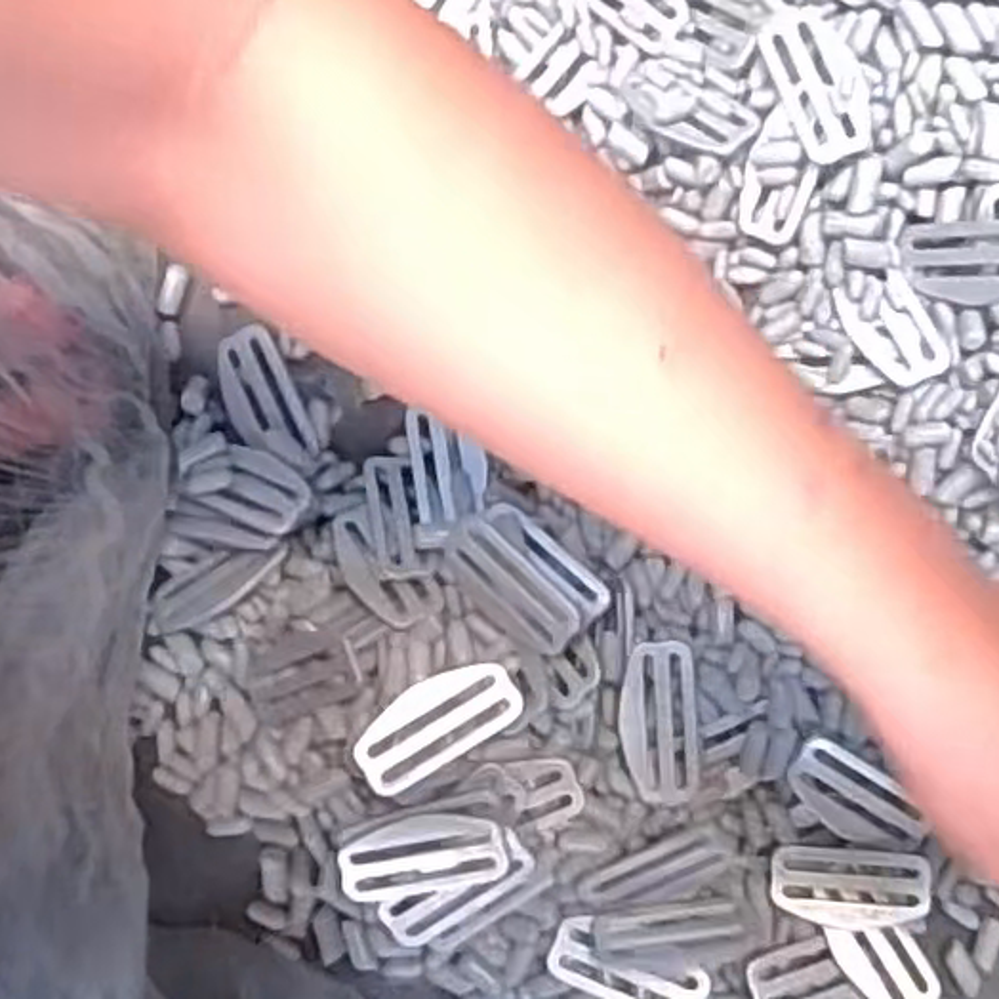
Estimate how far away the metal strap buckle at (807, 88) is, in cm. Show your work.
Opposite edges: (788, 9), (851, 157)
Physical size ≈ 5.8 cm
Size in the image = √((851 - 788)² + (157 - 9)²) = 161 px
Focal length ≈ 1190 px
Depth = focal length · physical size / size in the image = 1190 · 5.8 / 161 = 42.9 cm
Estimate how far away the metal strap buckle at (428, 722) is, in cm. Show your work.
Opposite edges: (359, 769), (512, 674)
Physical size ≈ 6.4 cm
Size in the image = √((512 - 359)² + (769 - 674)²) = 180 px
Depth = focal length · physical size / size in the image = 1190 · 6.4 / 180 = 42.3 cm
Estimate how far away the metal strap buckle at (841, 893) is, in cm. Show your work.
Opposite edges: (769, 884), (932, 893)
Physical size ≈ 6.1 cm
Size in the image = √((932 - 769)² + (893 - 884)²) = 163 px
Depth = focal length · physical size / size in the image = 1190 · 6.1 / 163 = 44.5 cm
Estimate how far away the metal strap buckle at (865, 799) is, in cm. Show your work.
Opposite edges: (792, 761), (923, 841)
Physical size ≈ 5.8 cm
Size in the image = √((923 - 792)² + (841 - 761)²) = 153 px
Depth = focal length · physical size / size in the image = 1190 · 5.8 / 153 = 45.1 cm
